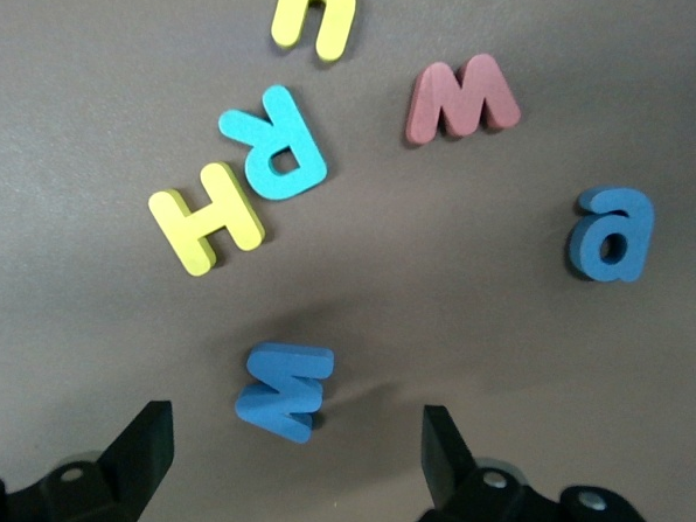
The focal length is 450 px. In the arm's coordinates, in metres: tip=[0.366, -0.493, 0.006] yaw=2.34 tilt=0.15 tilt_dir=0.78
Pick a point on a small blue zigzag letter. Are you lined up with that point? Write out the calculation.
Small blue zigzag letter: at (279, 405)
Spot straight below the gripper: (298, 415)
Offset right in the picture ≈ -0.007 m
Offset up in the picture ≈ 0.004 m
Picture right, in the arm's axes = (cos(yaw), sin(yaw)) = (cos(2.34), sin(2.34)) = (-0.696, 0.718)
Picture up, in the arm's axes = (-sin(yaw), cos(yaw)) = (-0.718, -0.696)
Move = offset right × picture right + offset up × picture up = -0.007 × (-0.696, 0.718) + 0.004 × (-0.718, -0.696) = (0.002, -0.008) m
New position = tip + move = (0.366, -0.493) + (0.002, -0.008) = (0.368, -0.501) m
Length of the move = √(0.002² + (-0.008)²) = 0.008 m
Lined up (within 0.02 m)? 0.008 < 0.02, so yes
